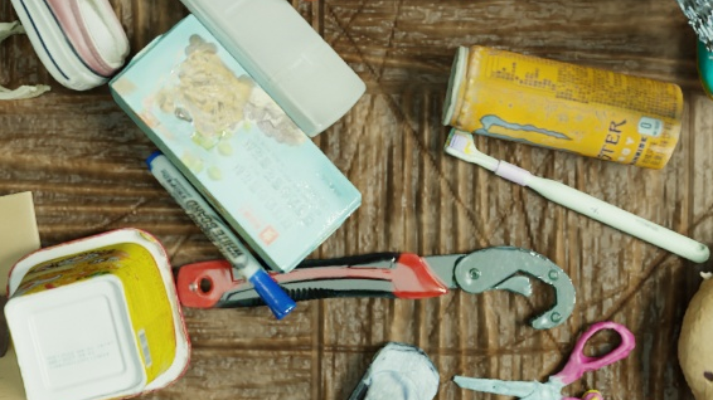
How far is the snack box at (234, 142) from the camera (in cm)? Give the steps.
Opposite edges: (145, 46), (324, 241)
Real span ≈ 17.9 cm
Span in pixels = √((324 - 145)² + (241 - 46)²) = 265 px
Focal length ≈ 1160 px
Depth = focal length × real span / span in pixels = 1160 × 17.9 / 265 = 78.4 cm
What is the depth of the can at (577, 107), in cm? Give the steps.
Opposite edges: (449, 83), (680, 130)
Real span ≈ 15.5 cm
Span in pixels = √((680 - 449)² + (130 - 83)²) = 236 px
Depth = focal length × real span / span in pixels = 1160 × 15.5 / 236 = 76.2 cm
